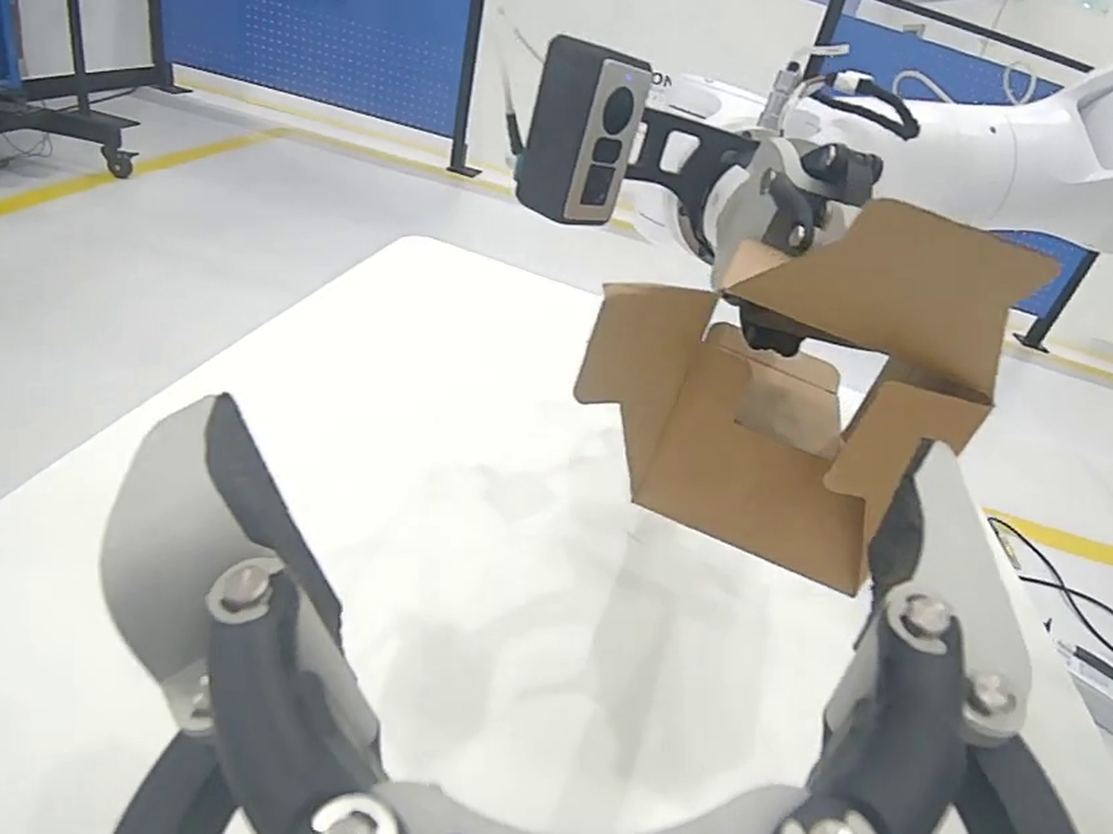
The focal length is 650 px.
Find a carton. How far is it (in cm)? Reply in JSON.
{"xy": [738, 444], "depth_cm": 20.0}
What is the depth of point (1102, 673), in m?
1.196
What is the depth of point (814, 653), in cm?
35.9
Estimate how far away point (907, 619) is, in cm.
8.1
